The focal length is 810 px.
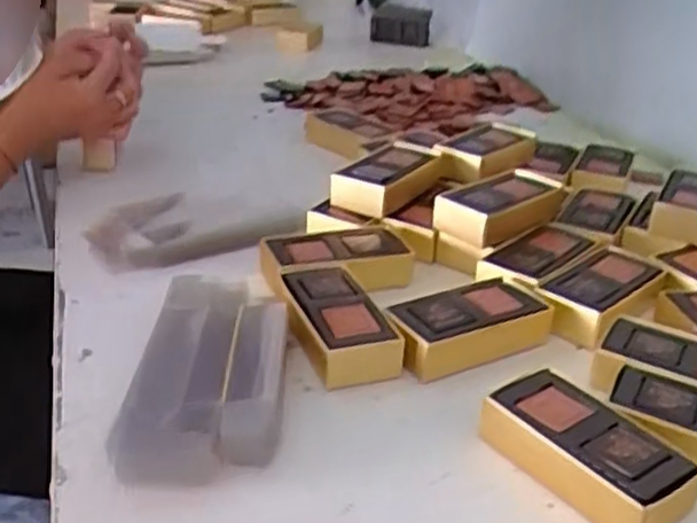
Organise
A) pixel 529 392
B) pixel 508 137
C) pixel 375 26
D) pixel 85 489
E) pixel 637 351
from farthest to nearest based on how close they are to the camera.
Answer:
pixel 375 26 > pixel 508 137 > pixel 637 351 > pixel 529 392 > pixel 85 489

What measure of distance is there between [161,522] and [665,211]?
0.481m

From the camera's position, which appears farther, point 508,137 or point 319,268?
point 508,137

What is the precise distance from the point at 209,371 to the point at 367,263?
0.190 metres

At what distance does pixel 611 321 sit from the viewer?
0.575 metres

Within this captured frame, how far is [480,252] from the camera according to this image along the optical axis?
2.117 ft

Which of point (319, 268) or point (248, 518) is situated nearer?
point (248, 518)

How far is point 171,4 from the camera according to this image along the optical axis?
1351 millimetres

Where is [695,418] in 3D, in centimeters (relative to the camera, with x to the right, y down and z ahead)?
(20.4, 9.2, 47.9)

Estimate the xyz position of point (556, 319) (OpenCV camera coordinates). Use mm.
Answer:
(152, 42, 592)

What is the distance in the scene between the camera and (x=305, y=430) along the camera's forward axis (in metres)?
0.487

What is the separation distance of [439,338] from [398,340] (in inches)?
1.27

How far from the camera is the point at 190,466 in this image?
43.9cm

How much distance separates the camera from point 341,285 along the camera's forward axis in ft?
1.911

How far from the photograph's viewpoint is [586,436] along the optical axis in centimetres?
45.5

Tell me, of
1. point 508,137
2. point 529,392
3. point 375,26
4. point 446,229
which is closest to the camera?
point 529,392

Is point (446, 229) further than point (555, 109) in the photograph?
No

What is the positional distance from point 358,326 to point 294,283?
0.198 feet

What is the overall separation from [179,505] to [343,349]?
14.7 cm

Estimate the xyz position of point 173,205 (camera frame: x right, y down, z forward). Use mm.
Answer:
(-154, -49, 709)

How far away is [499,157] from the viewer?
777 mm

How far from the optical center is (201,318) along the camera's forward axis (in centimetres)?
55.4

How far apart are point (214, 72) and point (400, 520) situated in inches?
37.83
